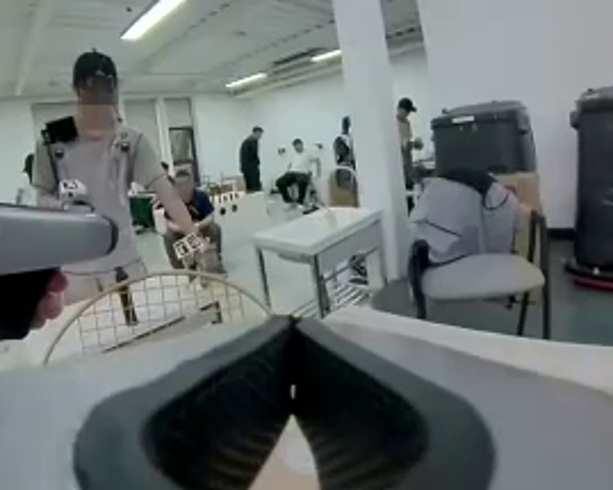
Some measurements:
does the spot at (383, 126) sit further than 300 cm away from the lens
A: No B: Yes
A
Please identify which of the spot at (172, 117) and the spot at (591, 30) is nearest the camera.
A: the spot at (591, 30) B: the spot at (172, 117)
A
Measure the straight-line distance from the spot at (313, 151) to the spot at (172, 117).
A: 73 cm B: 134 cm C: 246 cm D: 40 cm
C
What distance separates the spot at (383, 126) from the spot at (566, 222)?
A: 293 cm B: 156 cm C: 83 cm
B
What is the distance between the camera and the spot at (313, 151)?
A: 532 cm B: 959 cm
A
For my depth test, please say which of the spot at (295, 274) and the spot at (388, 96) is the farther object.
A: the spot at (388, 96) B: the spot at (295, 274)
B
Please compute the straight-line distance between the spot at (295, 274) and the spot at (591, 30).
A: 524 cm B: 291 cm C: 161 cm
B
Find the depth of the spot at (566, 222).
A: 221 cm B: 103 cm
A
